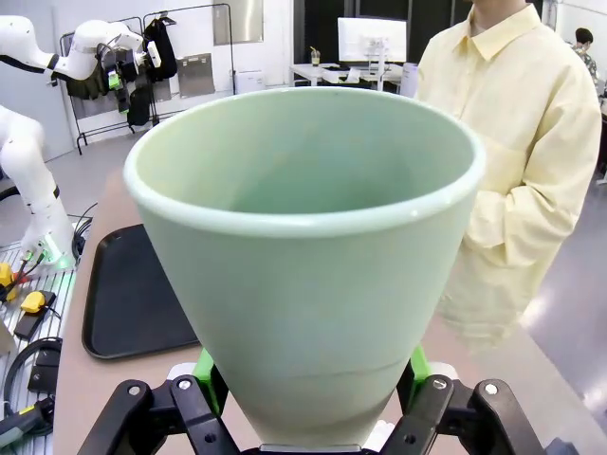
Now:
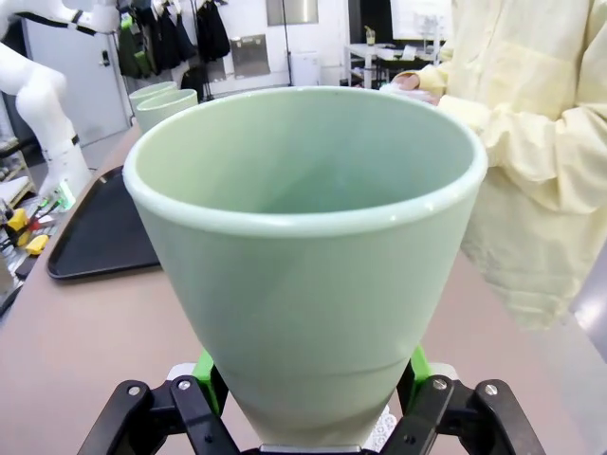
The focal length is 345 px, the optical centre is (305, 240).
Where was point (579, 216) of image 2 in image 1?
[521, 268]
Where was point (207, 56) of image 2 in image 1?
[153, 76]
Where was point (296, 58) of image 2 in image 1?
[241, 77]
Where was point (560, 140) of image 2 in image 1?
[508, 216]
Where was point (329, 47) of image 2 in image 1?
[273, 66]
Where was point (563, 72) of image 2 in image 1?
[516, 160]
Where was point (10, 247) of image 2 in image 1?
[0, 303]
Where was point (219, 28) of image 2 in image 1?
[167, 48]
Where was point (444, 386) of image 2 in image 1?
on the gripper
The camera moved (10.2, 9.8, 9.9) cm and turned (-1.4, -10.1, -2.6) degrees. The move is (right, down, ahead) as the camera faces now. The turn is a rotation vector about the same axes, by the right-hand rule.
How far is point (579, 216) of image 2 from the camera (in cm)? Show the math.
In image 1: (521, 268)
Lens distortion: too large to triangulate
Depth by eye ≈ 40.7 cm
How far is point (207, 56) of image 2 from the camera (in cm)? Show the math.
In image 1: (153, 76)
Lens distortion: too large to triangulate
Depth by eye ≈ 345.0 cm
